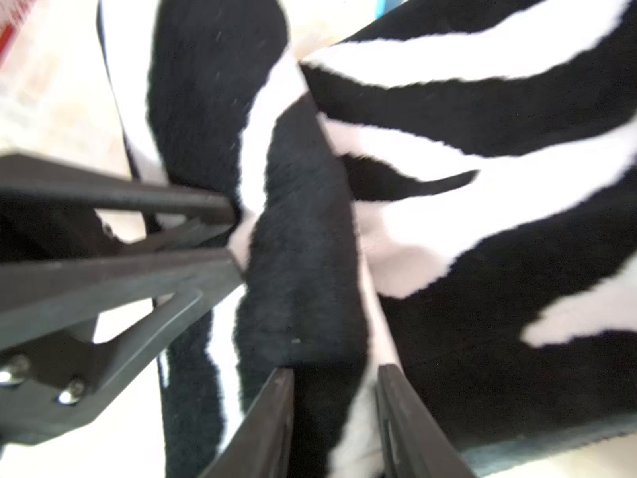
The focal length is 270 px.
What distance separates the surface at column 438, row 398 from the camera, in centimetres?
Approximately 11.6cm.
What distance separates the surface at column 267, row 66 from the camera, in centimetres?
Approximately 13.0cm.
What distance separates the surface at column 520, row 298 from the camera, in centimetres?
Approximately 12.0cm.
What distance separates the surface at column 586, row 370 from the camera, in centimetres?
Approximately 10.6cm.
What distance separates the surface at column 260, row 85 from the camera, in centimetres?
Approximately 12.9cm.
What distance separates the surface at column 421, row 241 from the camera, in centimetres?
Approximately 14.1cm.
